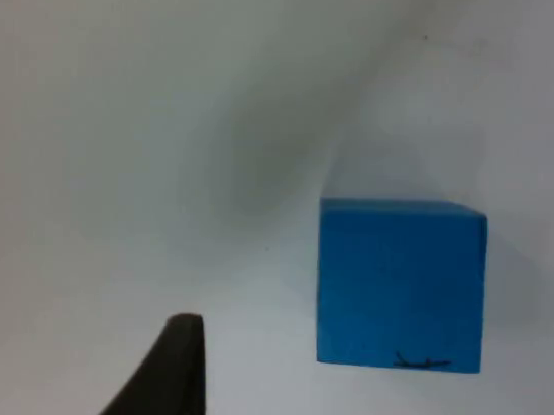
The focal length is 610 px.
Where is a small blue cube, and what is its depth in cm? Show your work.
Location: (403, 263)
Edge pixels: (319, 281), (484, 288)
Size in the image = √((484 − 319)² + (288 − 281)²) = 165 px
Actual size ≈ 4.9 cm
Depth = focal length × actual size / size in the image = 610 × 4.9 / 165 = 18.1 cm
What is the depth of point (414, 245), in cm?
18.9
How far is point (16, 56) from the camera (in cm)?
24.9
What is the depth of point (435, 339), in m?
0.189
